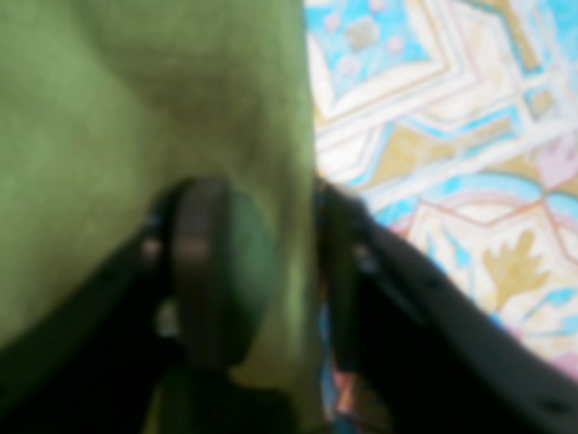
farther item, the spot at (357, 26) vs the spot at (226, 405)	The spot at (357, 26)
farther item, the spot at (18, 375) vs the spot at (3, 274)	The spot at (3, 274)
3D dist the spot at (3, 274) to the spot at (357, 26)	10.9 centimetres
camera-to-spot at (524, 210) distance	11.6 centimetres
